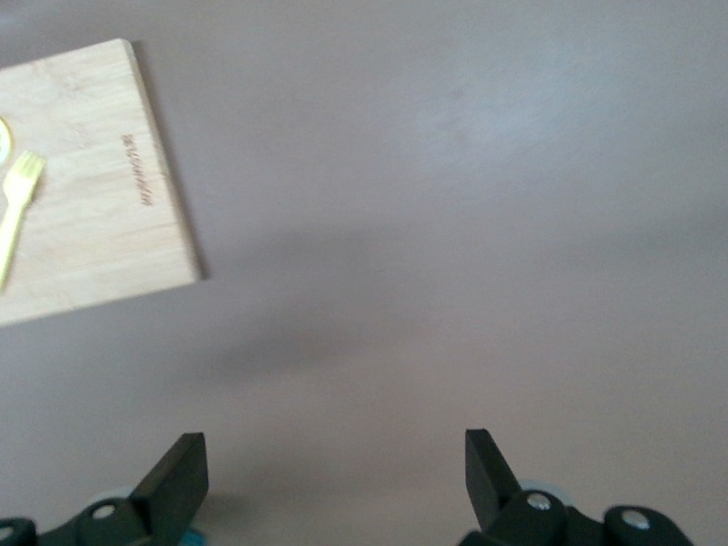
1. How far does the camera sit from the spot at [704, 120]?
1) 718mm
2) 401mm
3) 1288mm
2
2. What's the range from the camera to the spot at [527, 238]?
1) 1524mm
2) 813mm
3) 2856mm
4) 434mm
4
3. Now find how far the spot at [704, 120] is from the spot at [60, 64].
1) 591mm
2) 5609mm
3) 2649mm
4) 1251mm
1
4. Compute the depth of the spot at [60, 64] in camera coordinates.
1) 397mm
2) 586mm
1
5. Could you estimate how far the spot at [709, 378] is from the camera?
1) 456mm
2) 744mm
1
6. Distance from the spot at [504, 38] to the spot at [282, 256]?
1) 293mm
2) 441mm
1
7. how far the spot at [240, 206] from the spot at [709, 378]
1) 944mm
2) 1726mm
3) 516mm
3
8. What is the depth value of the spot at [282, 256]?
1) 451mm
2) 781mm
1
